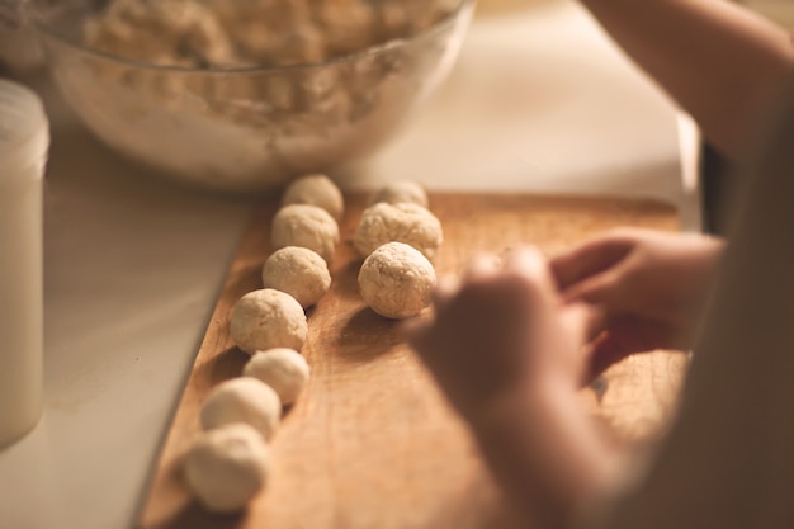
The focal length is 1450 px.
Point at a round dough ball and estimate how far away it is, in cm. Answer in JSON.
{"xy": [227, 467], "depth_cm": 54.9}
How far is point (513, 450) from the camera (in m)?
0.49
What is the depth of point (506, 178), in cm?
80.0
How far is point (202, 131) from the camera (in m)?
0.72
